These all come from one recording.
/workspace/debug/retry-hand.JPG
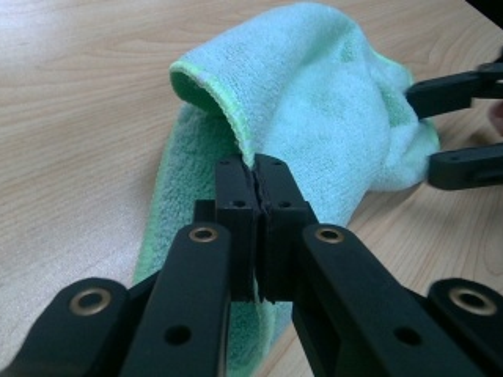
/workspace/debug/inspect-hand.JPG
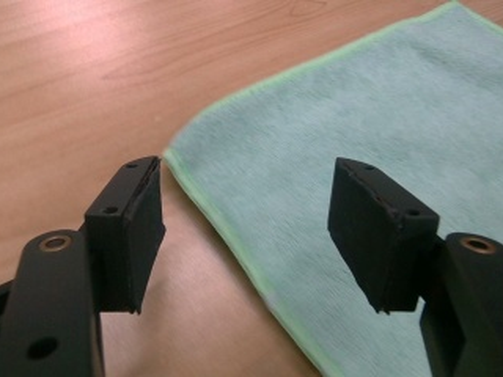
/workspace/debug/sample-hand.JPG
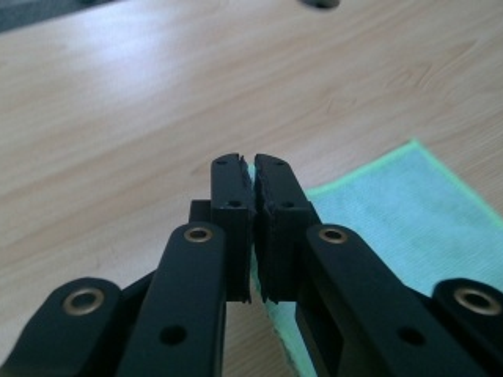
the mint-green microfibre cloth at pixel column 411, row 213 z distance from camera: 24.6 centimeters
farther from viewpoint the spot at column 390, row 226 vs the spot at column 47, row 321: the spot at column 390, row 226
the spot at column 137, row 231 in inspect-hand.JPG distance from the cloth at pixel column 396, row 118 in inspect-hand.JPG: 15.7 centimeters
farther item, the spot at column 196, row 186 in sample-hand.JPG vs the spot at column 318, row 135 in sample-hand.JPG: the spot at column 318, row 135 in sample-hand.JPG
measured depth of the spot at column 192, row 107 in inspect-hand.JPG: 16.7 centimeters
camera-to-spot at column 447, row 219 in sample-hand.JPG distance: 24.8 centimeters
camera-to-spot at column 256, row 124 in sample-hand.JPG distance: 26.7 centimeters
